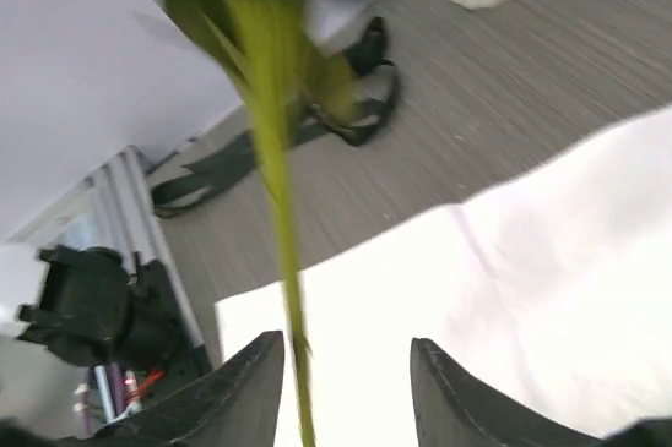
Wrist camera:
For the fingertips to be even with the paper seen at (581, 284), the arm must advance 150 millimeters.
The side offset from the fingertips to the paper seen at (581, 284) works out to 171 millimeters to the right.
